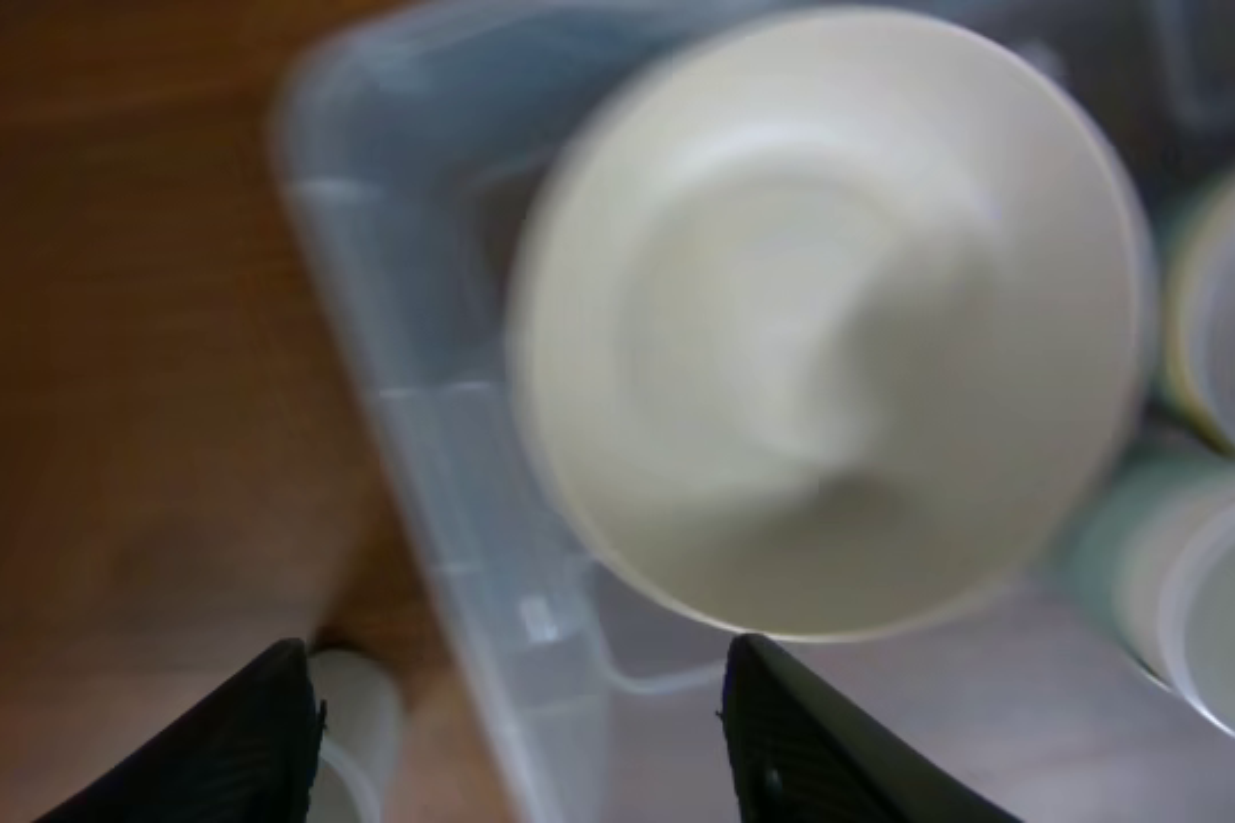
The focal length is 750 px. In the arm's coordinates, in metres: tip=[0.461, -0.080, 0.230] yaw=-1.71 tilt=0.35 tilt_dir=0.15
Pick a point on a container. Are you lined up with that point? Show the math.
Container: pixel (437, 104)
Spot straight below the gripper: (575, 455)
Gap right in the image ≈ -0.043 m
Gap up in the image ≈ 0.111 m
Image right, in the arm's axes = (cos(yaw), sin(yaw)) = (cos(-1.71), sin(-1.71)) = (-0.139, -0.990)
Image up, in the arm's axes = (-sin(yaw), cos(yaw)) = (0.990, -0.139)
Move = gap right × image right + gap up × image up = -0.043 × (-0.139, -0.990) + 0.111 × (0.990, -0.139) = (0.116, 0.027) m
Target = tip + move = (0.461, -0.080) + (0.116, 0.027) = (0.577, -0.053) m
Length of the move = √(0.116² + 0.027²) = 0.119 m
Lined up (within 0.02 m)? 0.119 ≥ 0.02, so no
